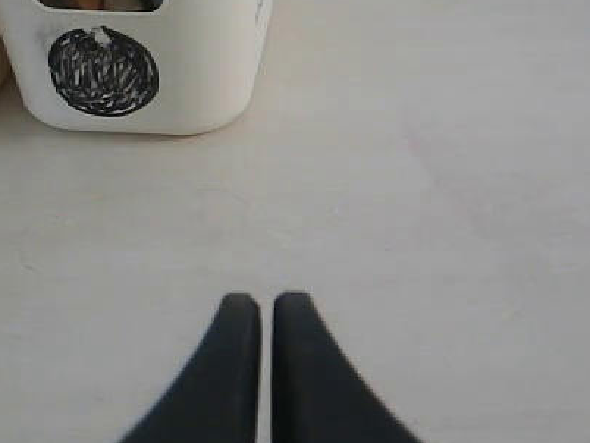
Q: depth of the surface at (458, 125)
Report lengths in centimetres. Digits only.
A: 48.5
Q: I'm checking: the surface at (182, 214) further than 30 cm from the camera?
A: Yes.
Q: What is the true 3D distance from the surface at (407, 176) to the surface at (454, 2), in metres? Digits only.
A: 0.269
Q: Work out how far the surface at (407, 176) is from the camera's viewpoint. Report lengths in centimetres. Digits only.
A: 44.3
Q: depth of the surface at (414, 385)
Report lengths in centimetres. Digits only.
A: 32.8
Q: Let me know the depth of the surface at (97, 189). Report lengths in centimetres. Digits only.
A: 43.3
